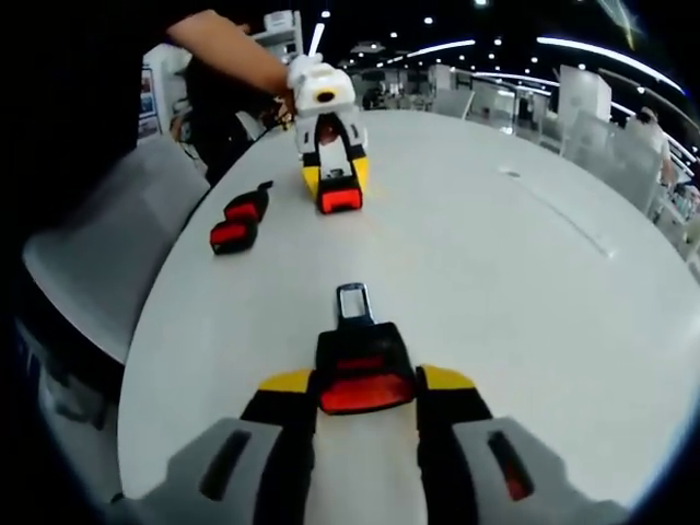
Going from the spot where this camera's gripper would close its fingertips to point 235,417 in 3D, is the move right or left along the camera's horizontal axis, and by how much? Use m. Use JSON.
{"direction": "left", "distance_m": 0.081}

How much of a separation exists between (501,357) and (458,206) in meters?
0.203

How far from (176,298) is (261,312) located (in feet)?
0.382

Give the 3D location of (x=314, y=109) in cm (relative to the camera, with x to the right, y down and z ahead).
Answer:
(-5.5, -20.3, 24.2)

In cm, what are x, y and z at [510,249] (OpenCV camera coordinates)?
(15.8, -2.0, 20.2)

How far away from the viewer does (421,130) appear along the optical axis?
0.675m

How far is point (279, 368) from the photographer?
0.136 meters

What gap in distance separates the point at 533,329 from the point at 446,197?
0.689 feet

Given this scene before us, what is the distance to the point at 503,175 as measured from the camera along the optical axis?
14.01 inches

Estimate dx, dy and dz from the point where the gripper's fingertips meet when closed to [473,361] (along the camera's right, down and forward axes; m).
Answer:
(0.071, -0.002, 0.003)

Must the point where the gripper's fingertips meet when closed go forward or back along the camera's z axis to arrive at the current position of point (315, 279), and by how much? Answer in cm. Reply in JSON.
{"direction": "forward", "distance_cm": 6.8}

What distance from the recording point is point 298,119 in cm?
26.1

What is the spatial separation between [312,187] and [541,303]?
0.942 ft

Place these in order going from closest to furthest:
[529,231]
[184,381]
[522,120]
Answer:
[184,381] → [529,231] → [522,120]

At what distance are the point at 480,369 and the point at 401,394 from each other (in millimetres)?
62

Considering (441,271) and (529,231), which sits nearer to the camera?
(441,271)

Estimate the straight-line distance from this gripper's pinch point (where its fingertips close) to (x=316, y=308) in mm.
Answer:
65

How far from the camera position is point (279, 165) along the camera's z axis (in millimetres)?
471

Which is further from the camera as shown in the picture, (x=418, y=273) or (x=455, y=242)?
(x=455, y=242)

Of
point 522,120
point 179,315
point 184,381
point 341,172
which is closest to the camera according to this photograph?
point 184,381

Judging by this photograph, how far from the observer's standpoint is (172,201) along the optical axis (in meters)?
0.316

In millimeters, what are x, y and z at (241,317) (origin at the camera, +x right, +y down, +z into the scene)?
(-94, 39, 168)

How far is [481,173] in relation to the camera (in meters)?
0.361

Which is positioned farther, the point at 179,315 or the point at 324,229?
the point at 324,229

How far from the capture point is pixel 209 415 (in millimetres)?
108

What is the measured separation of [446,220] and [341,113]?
199 mm

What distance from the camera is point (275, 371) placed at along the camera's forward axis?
0.442ft
